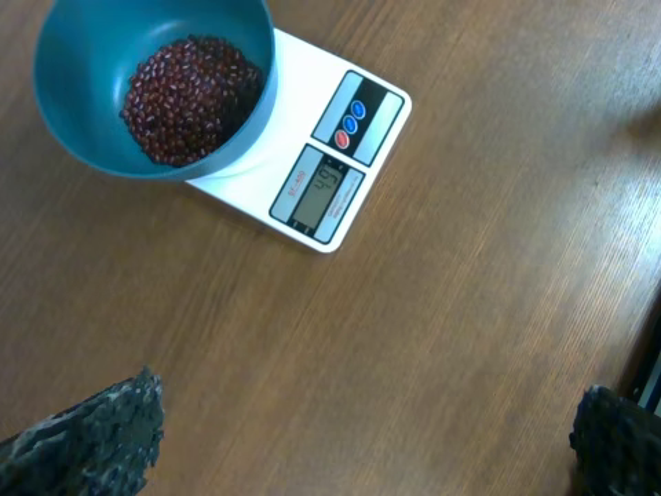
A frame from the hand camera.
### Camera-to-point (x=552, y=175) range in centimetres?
~36.3 cm.

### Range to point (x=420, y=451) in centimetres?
~34.7 cm.

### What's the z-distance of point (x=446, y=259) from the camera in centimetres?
~36.5 cm.

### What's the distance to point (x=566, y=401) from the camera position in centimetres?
~33.6 cm.

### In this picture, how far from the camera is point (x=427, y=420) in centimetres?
~34.9 cm.

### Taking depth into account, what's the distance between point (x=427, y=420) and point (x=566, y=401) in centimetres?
~11.2 cm.

